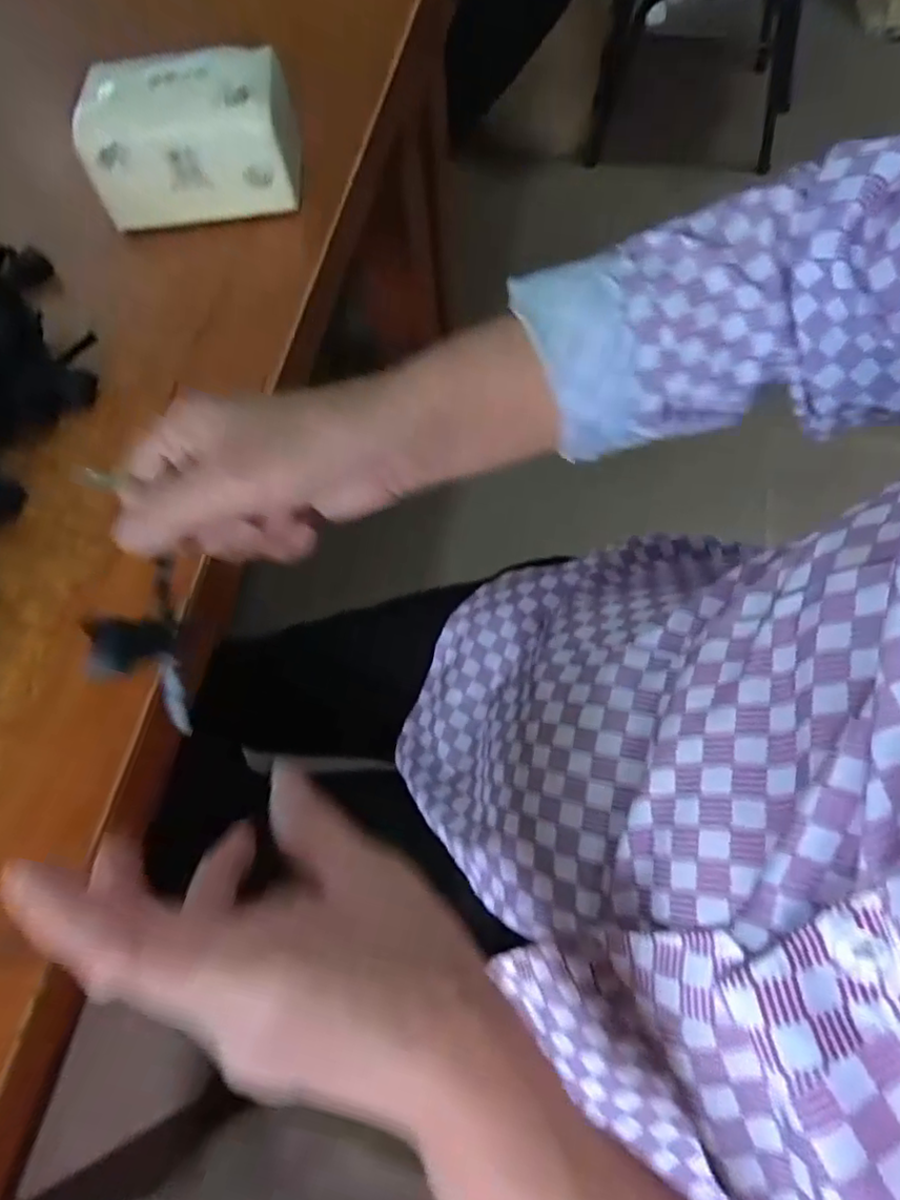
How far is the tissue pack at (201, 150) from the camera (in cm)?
47.8
